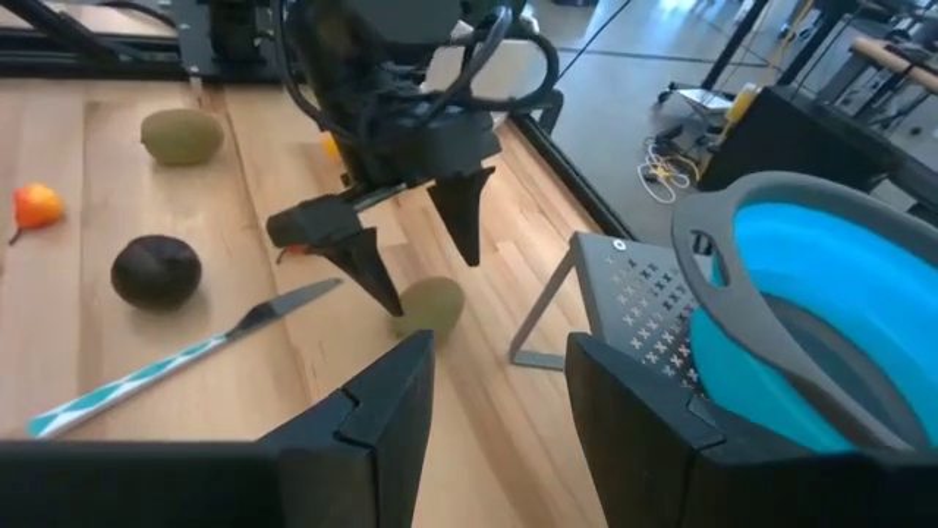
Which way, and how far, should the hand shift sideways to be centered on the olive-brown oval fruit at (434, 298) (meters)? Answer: 0.037 m left, more or less.
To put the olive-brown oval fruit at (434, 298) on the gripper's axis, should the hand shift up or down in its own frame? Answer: In the gripper frame, pointing straight at the olive-brown oval fruit at (434, 298) requires the gripper to move down.
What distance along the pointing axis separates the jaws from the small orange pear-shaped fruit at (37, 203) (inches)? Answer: I'd say 10.8 in.
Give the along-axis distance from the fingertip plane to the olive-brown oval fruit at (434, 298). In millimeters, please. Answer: The olive-brown oval fruit at (434, 298) is 265 mm ahead.
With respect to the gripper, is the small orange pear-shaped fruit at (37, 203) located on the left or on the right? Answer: Left.
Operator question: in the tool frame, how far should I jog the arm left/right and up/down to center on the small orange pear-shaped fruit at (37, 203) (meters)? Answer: The sideways and vertical offset from the gripper's axis to the small orange pear-shaped fruit at (37, 203) is 0.354 m left and 0.029 m down.
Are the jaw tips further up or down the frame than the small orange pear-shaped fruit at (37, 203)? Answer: In the frame, the jaw tips appear further down.
